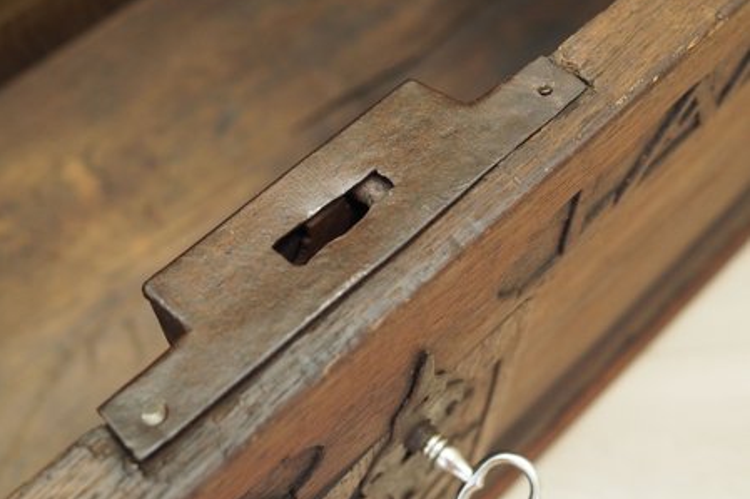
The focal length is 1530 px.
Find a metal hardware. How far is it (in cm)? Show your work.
Position in the image: (318, 286)
Edge pixels: (104, 416), (548, 59)
Apparent size = √((548 - 104)² + (416 - 59)²) = 570 px
True size ≈ 13.5 cm
Depth = focal length × true size / apparent size = 1530 × 13.5 / 570 = 36.2 cm
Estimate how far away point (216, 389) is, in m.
0.342
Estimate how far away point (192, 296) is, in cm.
35.7
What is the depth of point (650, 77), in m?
0.380
